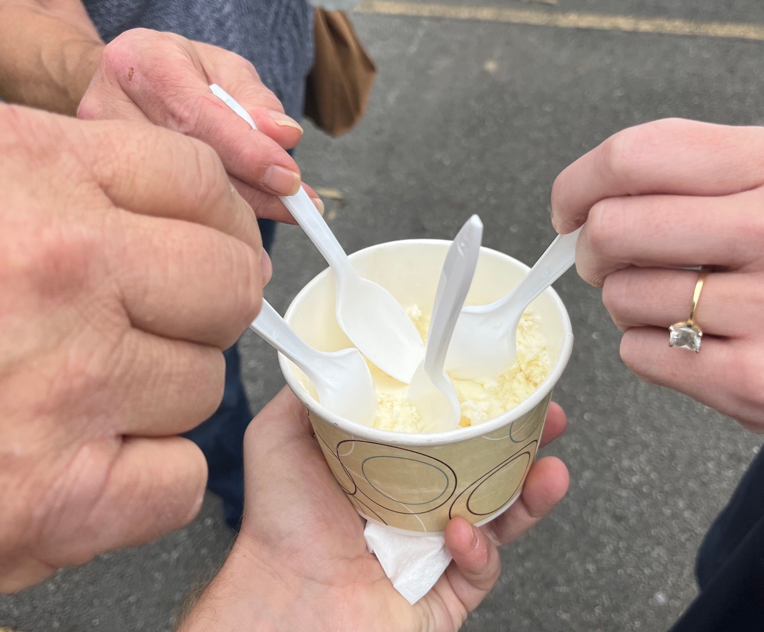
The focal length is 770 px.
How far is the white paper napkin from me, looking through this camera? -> approx. 277 mm
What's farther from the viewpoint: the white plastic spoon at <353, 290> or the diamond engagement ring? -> the white plastic spoon
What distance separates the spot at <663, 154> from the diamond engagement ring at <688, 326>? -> approx. 46 mm
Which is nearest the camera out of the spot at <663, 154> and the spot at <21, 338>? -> the spot at <21, 338>
